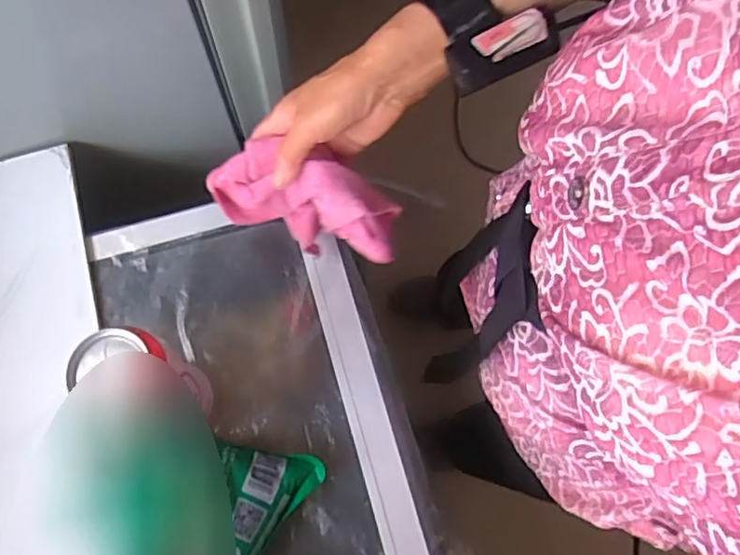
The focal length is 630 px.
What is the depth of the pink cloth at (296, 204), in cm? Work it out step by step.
Edges: (206, 179), (393, 253)
Real size: about 15.9 cm
Size in the image = sqrt((393 - 206)^2 + (253 - 179)^2) = 201 px
Depth = focal length * real size / size in the image = 630 * 15.9 / 201 = 49.8 cm
